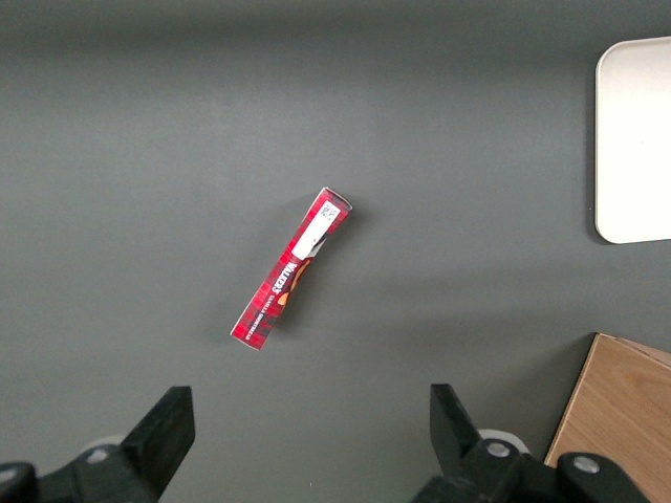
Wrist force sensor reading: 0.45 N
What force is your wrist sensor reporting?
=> 0.45 N
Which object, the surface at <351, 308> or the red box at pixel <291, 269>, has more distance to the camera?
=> The farther one is the surface at <351, 308>.
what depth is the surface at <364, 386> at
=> Roughly 59.4 centimetres.
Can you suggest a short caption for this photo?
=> Red plaid box on grey surface
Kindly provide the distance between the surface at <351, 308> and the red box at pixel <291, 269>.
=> approx 12.4 centimetres
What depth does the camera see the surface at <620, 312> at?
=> 58.4 centimetres, roughly.
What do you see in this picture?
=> A narrow red plaid Walkers box lies on a plain grey surface, with a white rounded-corner object at the upper right, a wood-grained object at the lower right and two black gripper fingers at the bottom edge.
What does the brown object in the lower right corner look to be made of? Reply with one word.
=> Wood
